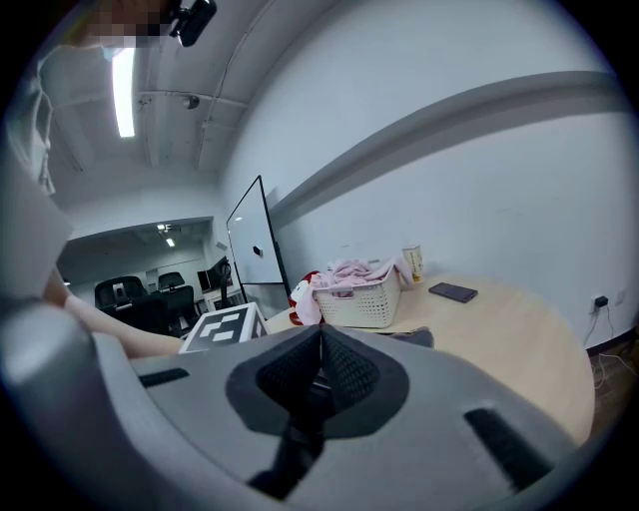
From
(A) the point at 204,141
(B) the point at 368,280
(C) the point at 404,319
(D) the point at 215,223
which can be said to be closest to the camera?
(C) the point at 404,319

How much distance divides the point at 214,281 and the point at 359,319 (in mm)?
4168

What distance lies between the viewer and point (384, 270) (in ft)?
1.64

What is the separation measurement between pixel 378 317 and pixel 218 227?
303.0 centimetres

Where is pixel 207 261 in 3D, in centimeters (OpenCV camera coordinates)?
(-369.7, 30.9, 422.2)

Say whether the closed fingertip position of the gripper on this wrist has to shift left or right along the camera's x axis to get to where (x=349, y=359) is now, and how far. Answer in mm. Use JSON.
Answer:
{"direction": "right", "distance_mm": 23}

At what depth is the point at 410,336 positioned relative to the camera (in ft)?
0.67

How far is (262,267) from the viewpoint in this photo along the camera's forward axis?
52.15 inches

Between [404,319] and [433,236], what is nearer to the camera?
[404,319]

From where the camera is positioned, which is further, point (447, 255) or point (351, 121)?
point (351, 121)

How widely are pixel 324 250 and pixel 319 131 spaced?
32.17 inches

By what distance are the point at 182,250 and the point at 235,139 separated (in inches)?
158.99

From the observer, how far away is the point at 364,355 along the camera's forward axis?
65 millimetres

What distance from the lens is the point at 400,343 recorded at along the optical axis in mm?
74

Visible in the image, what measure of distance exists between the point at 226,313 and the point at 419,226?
0.82 metres

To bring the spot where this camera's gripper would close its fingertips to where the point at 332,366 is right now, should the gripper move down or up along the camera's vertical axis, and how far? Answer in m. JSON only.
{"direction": "down", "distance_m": 0.023}

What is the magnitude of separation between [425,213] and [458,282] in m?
0.36

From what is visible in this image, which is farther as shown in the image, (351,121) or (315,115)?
(315,115)

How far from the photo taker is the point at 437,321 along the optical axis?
311 mm

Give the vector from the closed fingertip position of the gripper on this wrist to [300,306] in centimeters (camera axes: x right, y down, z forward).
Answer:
(-6.7, 14.0, 40.7)

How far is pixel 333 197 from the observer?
39.05 inches

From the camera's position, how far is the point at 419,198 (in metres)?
0.64

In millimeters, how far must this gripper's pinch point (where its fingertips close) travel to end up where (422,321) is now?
386

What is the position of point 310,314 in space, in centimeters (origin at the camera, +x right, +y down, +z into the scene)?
(-3.6, 20.4, 47.1)

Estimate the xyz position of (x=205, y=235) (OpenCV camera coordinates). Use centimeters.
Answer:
(-368.3, -55.6, 409.9)

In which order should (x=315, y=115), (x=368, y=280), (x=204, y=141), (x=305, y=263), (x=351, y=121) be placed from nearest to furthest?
1. (x=368, y=280)
2. (x=351, y=121)
3. (x=315, y=115)
4. (x=305, y=263)
5. (x=204, y=141)

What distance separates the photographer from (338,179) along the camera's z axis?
0.94 m
